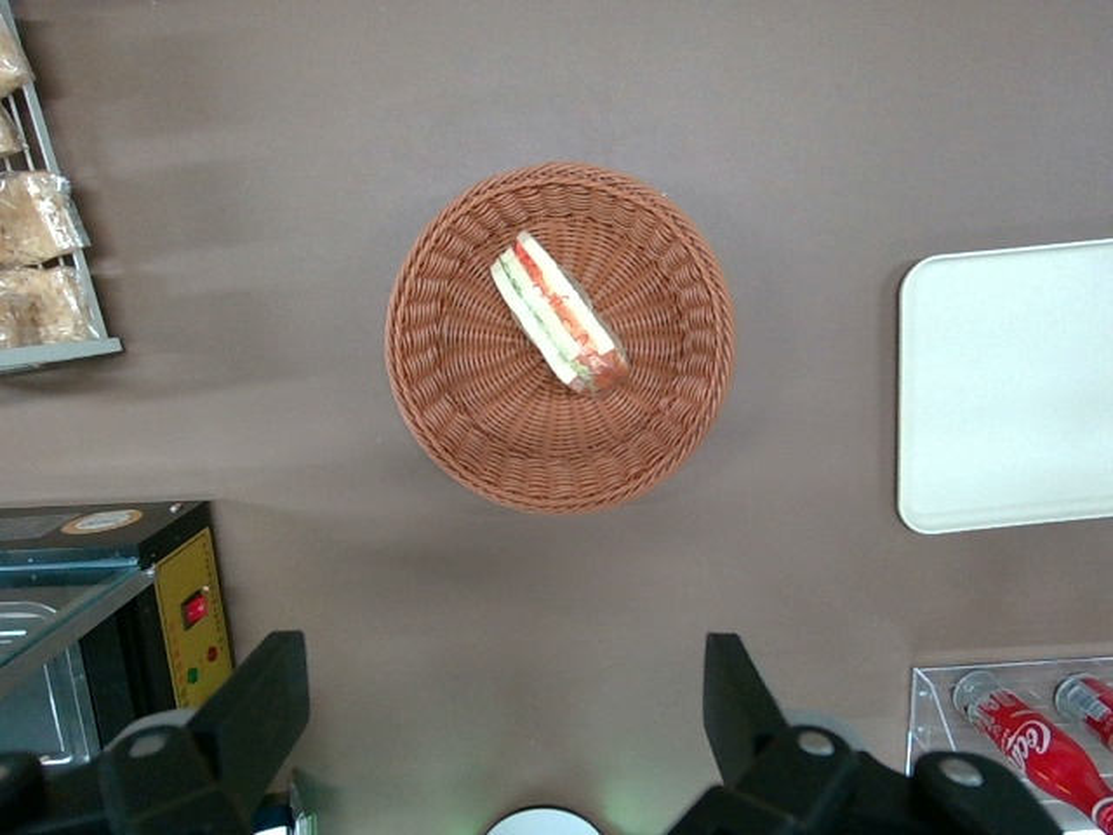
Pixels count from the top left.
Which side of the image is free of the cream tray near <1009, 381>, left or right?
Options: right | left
left
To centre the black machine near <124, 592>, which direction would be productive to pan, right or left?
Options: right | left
left
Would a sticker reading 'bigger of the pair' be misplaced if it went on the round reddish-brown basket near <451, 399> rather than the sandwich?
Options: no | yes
no
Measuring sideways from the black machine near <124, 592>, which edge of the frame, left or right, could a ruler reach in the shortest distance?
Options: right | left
left
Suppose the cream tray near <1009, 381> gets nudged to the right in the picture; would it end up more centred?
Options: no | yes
no
